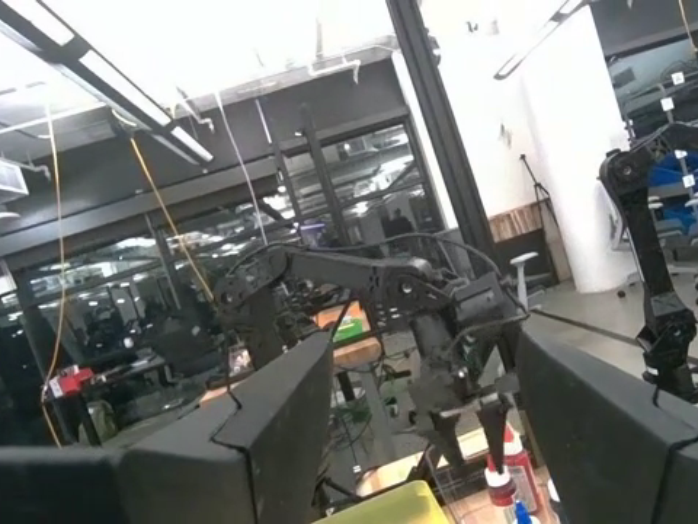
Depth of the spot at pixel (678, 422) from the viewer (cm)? Roughly 6.0 centimeters.
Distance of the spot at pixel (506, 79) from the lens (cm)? Roughly 461.0 centimeters.
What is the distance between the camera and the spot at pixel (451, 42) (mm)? Roughly 4661 millimeters.
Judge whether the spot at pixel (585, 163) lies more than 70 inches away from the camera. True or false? True.
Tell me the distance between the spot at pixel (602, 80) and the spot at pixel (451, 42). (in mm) Roughly 1498 millimeters.
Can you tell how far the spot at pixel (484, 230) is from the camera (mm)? Roughly 661 millimeters.
